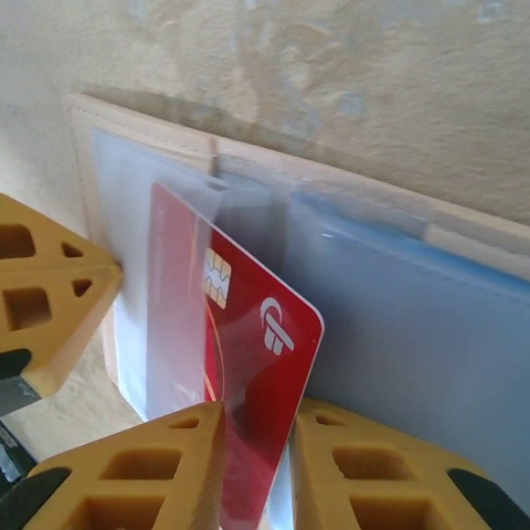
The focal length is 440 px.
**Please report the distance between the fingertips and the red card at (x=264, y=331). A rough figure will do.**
around 3 cm

